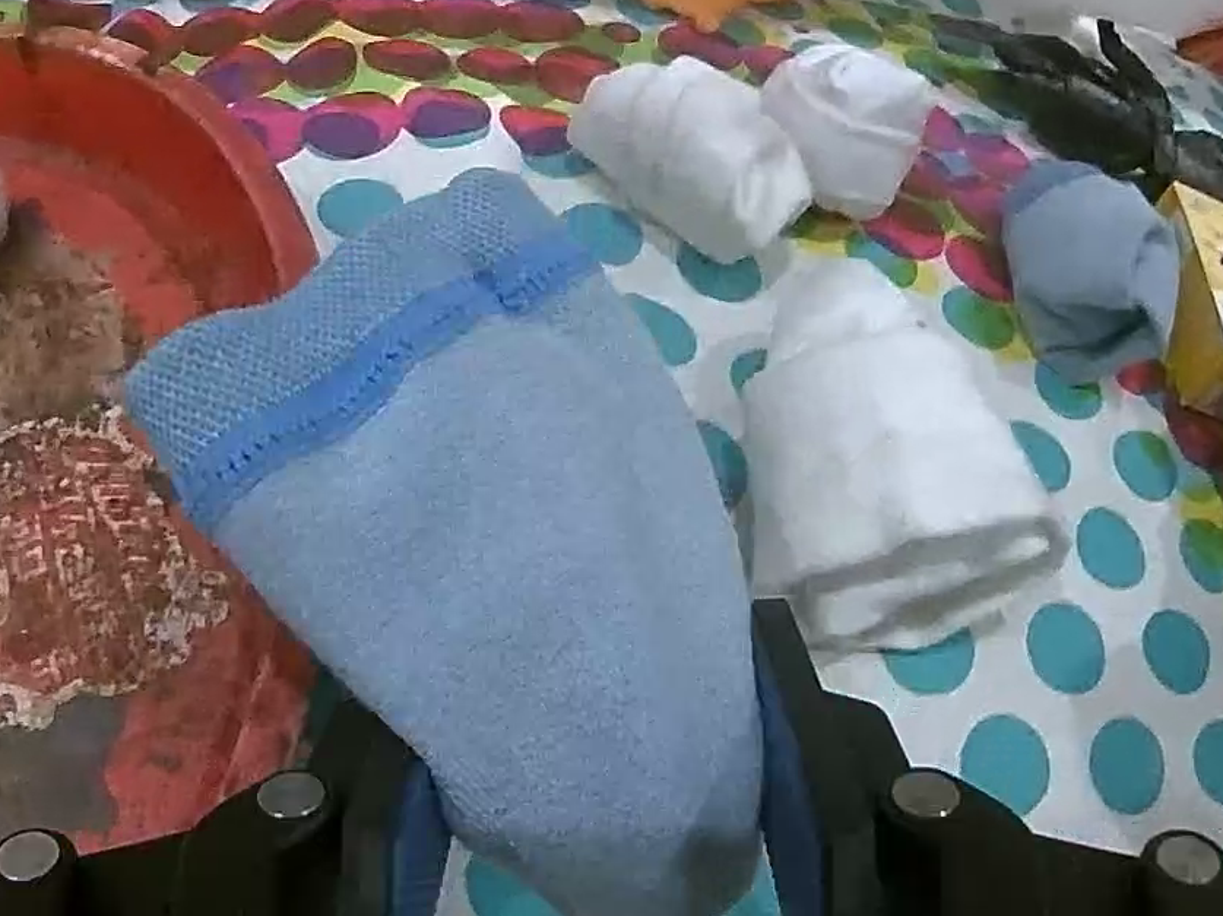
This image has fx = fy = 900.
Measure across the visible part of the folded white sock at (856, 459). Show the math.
Real span: about 8.4 cm
Edges: (775, 309), (951, 634)
Span in the image = sqrt((951 - 775)^2 + (634 - 309)^2) = 370 px
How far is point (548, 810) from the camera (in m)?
0.084
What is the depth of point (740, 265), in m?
0.250
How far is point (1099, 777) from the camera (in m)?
0.173
